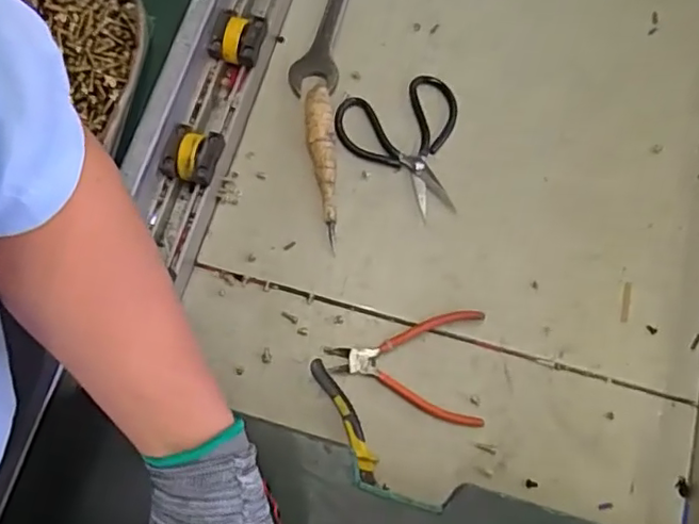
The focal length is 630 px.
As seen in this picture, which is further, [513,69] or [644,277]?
[513,69]

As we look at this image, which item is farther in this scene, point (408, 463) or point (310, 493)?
point (408, 463)

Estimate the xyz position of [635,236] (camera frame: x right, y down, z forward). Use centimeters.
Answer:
(29.2, -2.6, 66.3)

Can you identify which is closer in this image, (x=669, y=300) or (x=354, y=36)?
(x=669, y=300)

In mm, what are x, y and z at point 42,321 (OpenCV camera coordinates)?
(-174, 33, 348)

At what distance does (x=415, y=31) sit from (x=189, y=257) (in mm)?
367

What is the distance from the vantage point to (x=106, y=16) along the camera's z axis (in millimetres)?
592

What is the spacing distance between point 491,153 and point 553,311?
0.596 ft

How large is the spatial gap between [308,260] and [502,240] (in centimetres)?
19.8

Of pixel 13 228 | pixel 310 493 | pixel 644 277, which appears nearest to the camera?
pixel 13 228

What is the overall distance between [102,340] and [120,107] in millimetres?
293

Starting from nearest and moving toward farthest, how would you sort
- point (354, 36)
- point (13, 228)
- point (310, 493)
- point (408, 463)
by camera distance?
point (13, 228) < point (310, 493) < point (408, 463) < point (354, 36)

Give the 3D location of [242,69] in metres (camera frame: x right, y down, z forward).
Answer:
(-0.113, -0.203, 0.662)

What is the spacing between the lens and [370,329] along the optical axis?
624mm

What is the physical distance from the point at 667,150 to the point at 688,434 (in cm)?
29.7

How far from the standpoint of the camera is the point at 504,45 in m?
0.74

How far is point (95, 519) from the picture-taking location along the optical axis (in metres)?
0.47

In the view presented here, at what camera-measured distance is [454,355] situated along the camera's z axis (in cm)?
61.8

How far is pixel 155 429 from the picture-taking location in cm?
37.4

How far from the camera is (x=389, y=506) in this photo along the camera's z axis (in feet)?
1.62

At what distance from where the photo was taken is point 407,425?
0.59 m

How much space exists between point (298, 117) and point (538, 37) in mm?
300

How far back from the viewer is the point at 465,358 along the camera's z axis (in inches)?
24.35
